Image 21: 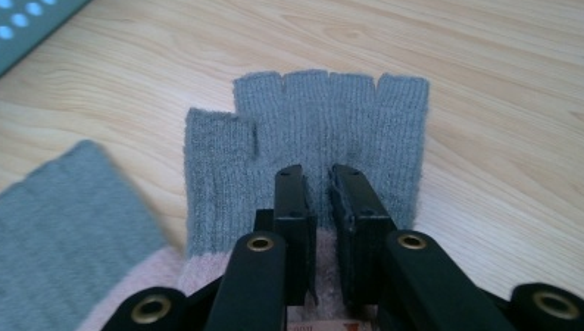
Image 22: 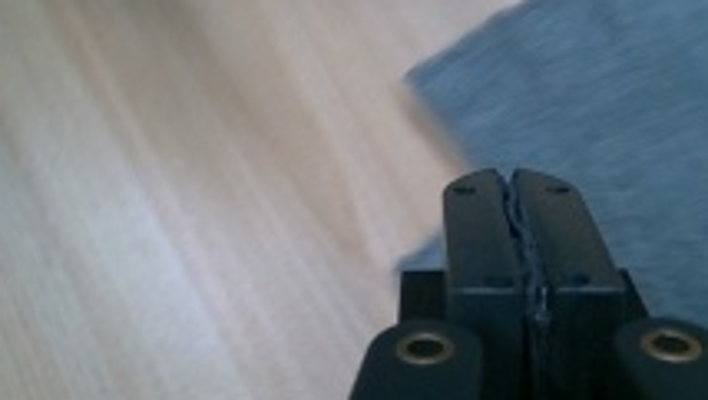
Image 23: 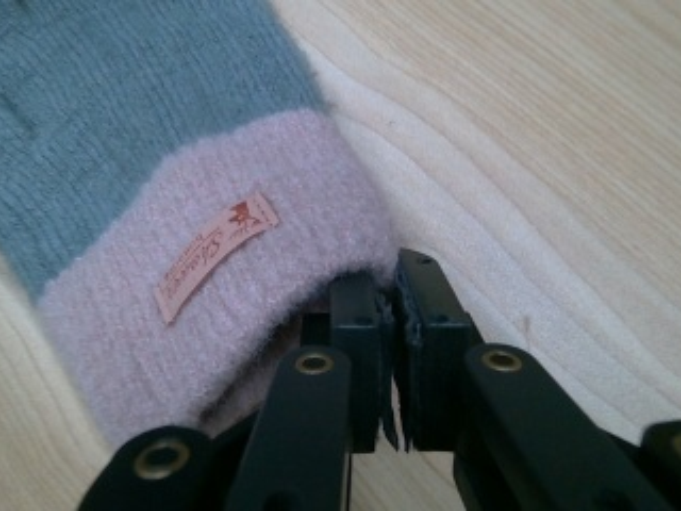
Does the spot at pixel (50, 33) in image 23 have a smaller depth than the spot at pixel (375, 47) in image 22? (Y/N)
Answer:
Y
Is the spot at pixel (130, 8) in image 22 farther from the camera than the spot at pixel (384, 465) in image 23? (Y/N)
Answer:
Y
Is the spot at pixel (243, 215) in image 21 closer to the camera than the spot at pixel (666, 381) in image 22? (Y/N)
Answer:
N
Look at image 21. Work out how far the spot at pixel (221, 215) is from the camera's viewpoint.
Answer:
5.1 in
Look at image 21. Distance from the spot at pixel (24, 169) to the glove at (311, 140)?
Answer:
7.7 in
